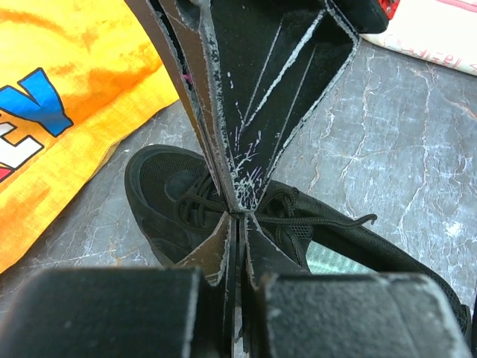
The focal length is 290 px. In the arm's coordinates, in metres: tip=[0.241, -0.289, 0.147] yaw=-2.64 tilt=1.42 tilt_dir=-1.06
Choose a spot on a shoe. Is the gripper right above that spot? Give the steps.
Shoe: pixel (177, 208)
Going straight down, the gripper lands at: (239, 216)
Gap right in the image ≈ -0.052 m
Gap up in the image ≈ 0.036 m
Image right, in the arm's axes = (cos(yaw), sin(yaw)) = (cos(-2.64), sin(-2.64)) = (-0.877, -0.481)
Image up, in the arm's axes = (-sin(yaw), cos(yaw)) = (0.481, -0.877)
Move = gap right × image right + gap up × image up = -0.052 × (-0.877, -0.481) + 0.036 × (0.481, -0.877) = (0.063, -0.007) m
Target = tip + move = (0.241, -0.289) + (0.063, -0.007) = (0.304, -0.296) m
Distance to move = √(0.063² + (-0.007)²) = 0.063 m
Lined up (within 0.02 m)? 0.063 ≥ 0.02, so no
